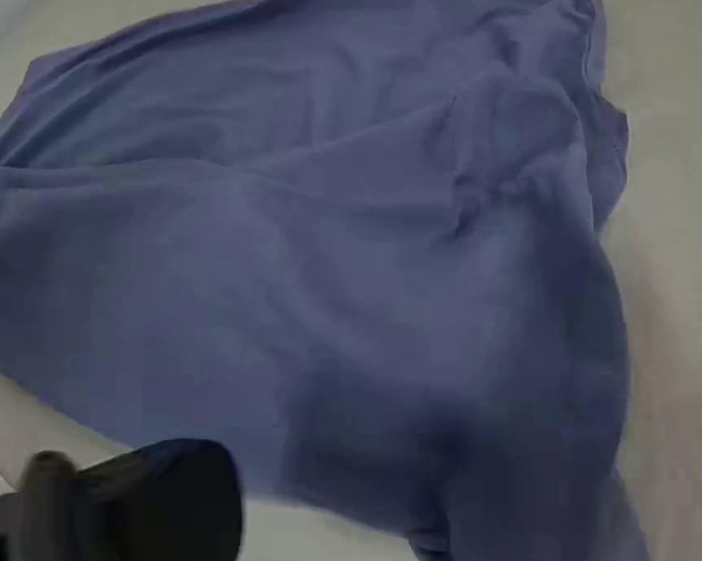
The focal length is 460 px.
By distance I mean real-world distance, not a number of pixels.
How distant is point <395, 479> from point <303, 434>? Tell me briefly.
Best guess: 43 mm.
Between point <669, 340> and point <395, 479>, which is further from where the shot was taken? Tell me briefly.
Point <395, 479>, I'd say.
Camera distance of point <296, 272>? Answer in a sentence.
It's about 221 mm away.
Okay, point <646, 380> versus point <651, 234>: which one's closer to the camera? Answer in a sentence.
Point <646, 380> sits closer.
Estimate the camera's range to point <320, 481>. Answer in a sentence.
It's about 182 mm away.
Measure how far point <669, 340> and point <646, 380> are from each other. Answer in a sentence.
The distance is about 18 mm.
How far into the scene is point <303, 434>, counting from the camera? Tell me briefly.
Roughly 192 mm.
